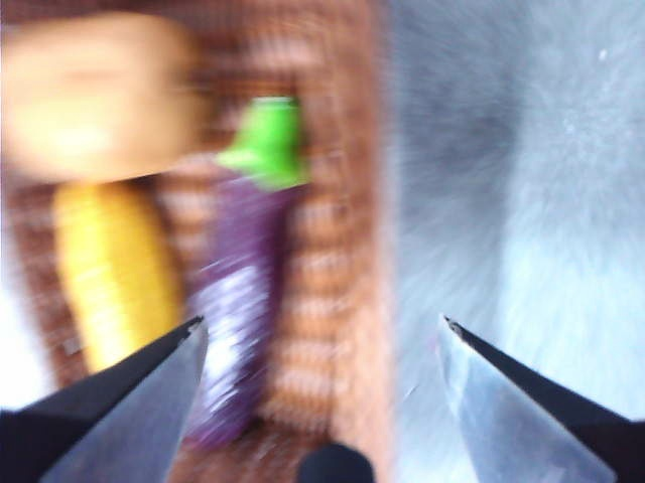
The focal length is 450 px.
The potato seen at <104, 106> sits 9.9 centimeters from the gripper's fingertips.
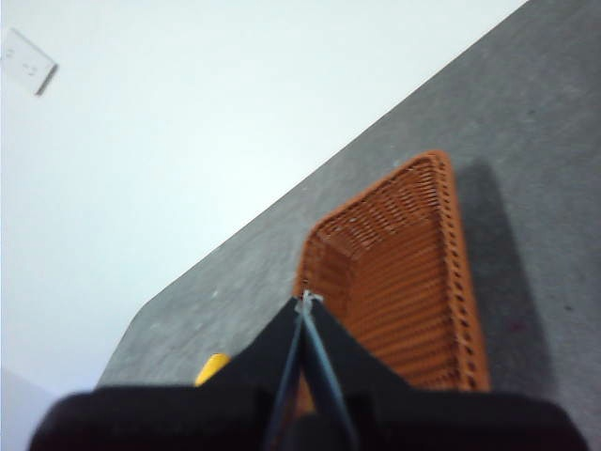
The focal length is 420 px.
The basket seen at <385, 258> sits 34.0 centimeters from the gripper's fingertips.
